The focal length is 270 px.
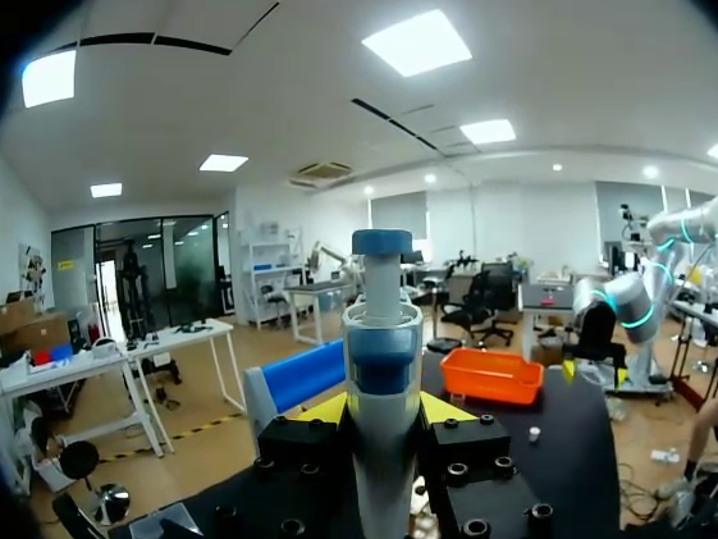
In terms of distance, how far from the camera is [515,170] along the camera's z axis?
400.8 centimetres

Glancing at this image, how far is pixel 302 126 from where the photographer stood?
2.711 meters

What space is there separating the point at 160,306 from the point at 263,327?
2.379 meters

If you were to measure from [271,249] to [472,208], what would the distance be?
409.8cm

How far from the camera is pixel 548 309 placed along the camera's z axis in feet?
5.108

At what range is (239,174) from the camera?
4086 millimetres

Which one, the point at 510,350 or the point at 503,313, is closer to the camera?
the point at 510,350

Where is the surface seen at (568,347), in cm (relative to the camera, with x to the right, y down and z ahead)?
(37.2, 13.2, 36.3)

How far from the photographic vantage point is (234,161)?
10.858 feet

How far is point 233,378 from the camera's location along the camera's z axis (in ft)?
8.029

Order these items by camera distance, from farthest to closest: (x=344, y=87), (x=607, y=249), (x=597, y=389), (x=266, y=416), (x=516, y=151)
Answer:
(x=607, y=249) > (x=516, y=151) > (x=344, y=87) > (x=597, y=389) > (x=266, y=416)

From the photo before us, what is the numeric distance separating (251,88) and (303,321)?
370.2 centimetres

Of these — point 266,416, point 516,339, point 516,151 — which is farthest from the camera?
point 516,151

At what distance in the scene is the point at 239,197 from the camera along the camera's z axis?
15.163ft

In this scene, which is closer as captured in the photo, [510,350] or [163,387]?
[163,387]

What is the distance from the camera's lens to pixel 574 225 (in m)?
3.900

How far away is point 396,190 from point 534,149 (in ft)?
10.560

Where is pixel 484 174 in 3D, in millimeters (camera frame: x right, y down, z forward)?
(2260, -1795, 4422)

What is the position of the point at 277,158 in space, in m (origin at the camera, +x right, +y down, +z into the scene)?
(-1.204, -1.627, 3.604)

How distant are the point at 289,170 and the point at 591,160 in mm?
4845

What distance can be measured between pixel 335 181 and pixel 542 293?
4.321 m

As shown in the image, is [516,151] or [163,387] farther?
[516,151]

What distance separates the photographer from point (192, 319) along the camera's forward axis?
16.236 feet
